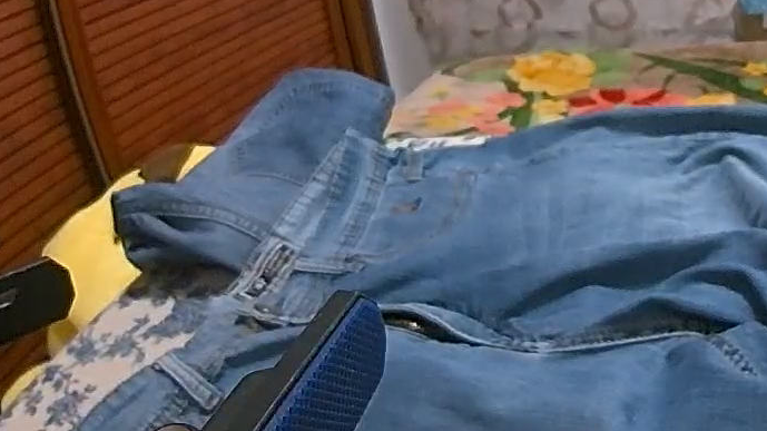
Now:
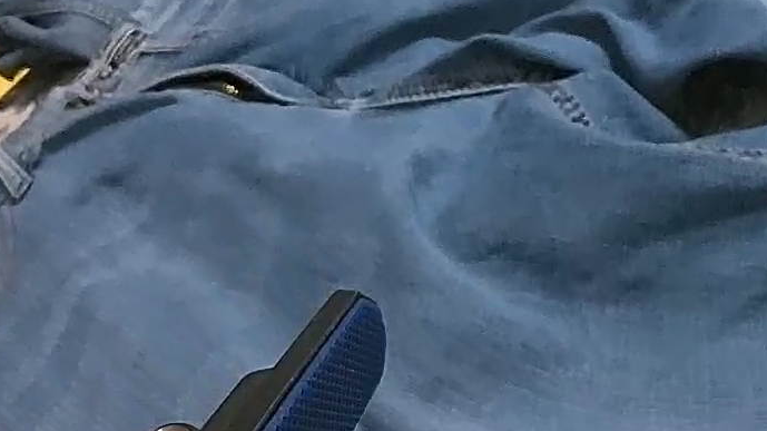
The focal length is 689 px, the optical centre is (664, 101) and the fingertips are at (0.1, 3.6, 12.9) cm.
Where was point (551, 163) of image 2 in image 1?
[735, 406]
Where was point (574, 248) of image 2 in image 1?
out of view
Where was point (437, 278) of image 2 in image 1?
out of view
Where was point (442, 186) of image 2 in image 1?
[642, 422]
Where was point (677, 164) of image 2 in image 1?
out of view
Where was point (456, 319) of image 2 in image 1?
out of view
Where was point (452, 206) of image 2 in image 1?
out of view
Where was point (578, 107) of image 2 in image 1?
[743, 357]
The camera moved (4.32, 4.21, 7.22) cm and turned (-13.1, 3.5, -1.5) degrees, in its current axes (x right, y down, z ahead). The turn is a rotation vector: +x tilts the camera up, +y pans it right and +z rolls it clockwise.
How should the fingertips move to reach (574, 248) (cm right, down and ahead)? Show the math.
Match in image 1: out of view, so can't triangulate
Estimated depth ≈ 19.3 cm
Right of the camera = (x − centre x) × depth ÷ focal length = (574 − 664) × 19.3 ÷ 689 = -2.5 cm
Down from the camera = (y − centre y) × depth ÷ focal length = (248 − 101) × 19.3 ÷ 689 = 4.1 cm
Offset = (right, down, depth) − fingertips = (-2.5, 4.1, 19.3) − (0.1, 3.6, 12.9) = (-2.6, 0.5, 6.4) cm
Between the fingers? no
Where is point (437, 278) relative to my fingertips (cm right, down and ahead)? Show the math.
Match in image 1: out of view, so can't triangulate
Estimated depth ≈ 17.7 cm
Right of the camera ≈ -6.2 cm
Down from the camera ≈ 4.9 cm
Offset = (right, down, depth) − fingertips = (-6.2, 4.9, 17.7) − (0.1, 3.6, 12.9) = (-6.3, 1.3, 4.8) cm
Between the fingers? no
